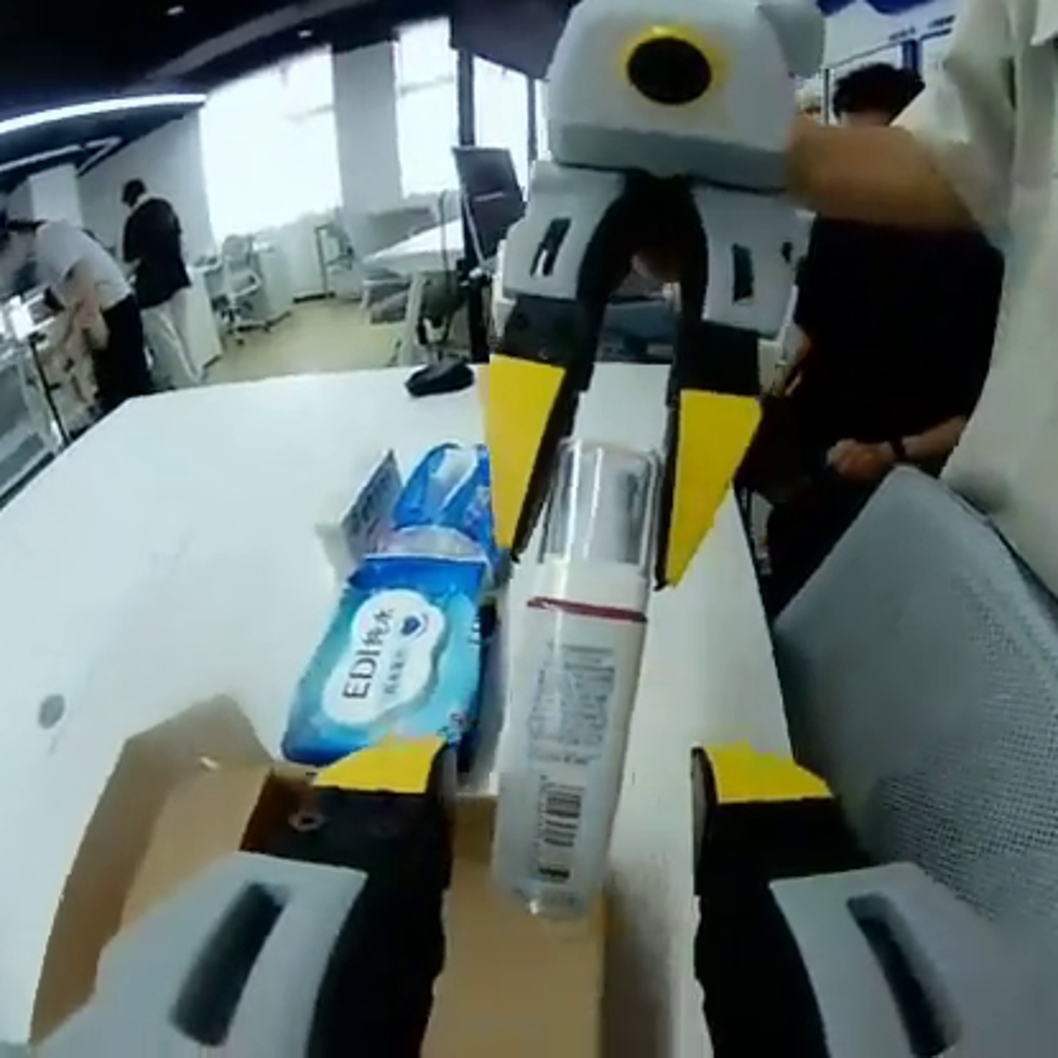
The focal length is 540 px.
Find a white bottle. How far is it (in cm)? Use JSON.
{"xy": [582, 630], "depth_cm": 11.2}
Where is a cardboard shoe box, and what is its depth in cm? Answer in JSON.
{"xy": [197, 783], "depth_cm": 21.9}
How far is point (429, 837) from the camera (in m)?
0.07
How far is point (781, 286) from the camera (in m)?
0.14
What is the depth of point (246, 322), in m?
3.56
